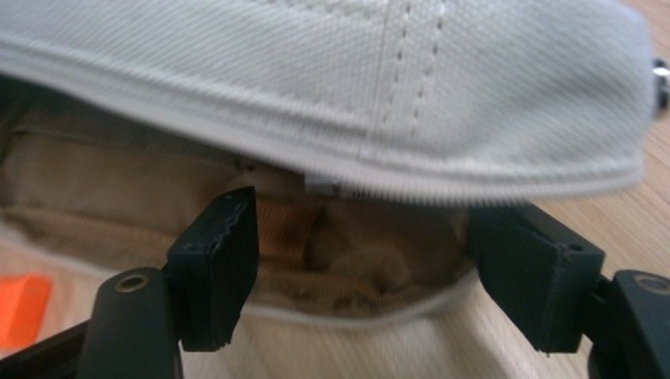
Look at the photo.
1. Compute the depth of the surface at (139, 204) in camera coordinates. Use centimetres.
13.0 cm
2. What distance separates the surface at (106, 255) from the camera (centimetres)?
12.3 cm
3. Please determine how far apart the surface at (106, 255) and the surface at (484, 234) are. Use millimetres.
126 mm
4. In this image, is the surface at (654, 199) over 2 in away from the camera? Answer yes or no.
yes
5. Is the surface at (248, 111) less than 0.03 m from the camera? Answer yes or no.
no
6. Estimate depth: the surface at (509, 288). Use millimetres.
78 mm
